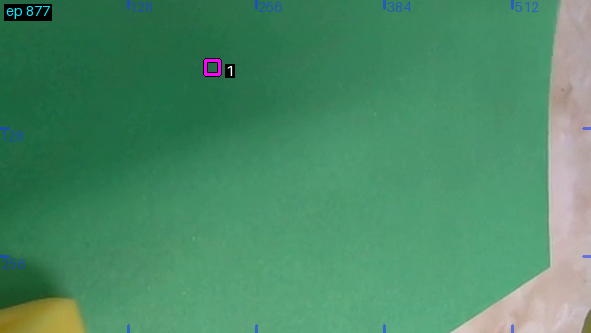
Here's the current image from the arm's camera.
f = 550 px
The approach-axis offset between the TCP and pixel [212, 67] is 3.4 cm.
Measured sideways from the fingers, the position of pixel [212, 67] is 2.4 cm left.
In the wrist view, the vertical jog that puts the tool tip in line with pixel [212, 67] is 3.5 cm up.
